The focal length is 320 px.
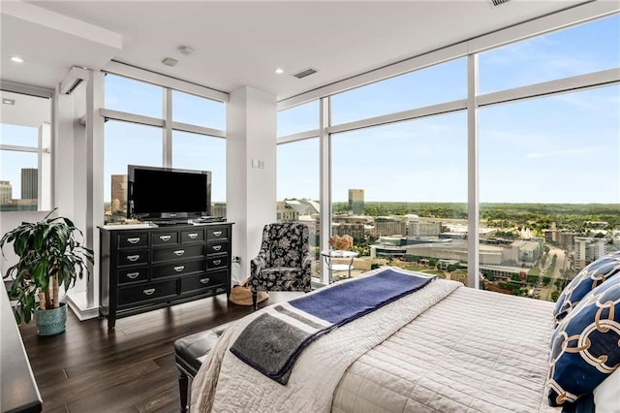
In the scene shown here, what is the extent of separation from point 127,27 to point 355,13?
2.11m

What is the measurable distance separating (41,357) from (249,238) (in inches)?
96.2

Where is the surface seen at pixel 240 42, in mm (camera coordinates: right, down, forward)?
(-713, -1690, 3260)

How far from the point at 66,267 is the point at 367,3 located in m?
3.59

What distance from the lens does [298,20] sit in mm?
2861

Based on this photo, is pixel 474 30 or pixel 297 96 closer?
pixel 474 30

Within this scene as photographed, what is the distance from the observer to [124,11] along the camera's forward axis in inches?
106

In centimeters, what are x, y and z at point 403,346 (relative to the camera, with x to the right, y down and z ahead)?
(41, 62, 140)

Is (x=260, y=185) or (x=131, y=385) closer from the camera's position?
(x=131, y=385)

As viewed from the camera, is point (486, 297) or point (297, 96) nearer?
point (486, 297)

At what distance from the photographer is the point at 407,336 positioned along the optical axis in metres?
1.50

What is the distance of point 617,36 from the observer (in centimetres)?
262

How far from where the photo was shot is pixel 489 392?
3.52 feet

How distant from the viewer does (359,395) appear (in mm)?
1153

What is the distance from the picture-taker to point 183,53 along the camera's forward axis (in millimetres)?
3480

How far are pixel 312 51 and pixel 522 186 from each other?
2.56m

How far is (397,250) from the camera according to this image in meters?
4.00

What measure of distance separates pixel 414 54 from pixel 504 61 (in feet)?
2.99

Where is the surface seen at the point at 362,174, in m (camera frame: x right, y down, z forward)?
(0.72, -0.44, 4.34)

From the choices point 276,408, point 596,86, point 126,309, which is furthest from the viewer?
point 126,309

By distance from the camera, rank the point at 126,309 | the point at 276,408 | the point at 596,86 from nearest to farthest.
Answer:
the point at 276,408, the point at 596,86, the point at 126,309

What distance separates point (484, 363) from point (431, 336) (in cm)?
26

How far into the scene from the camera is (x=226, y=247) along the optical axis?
4.07 m
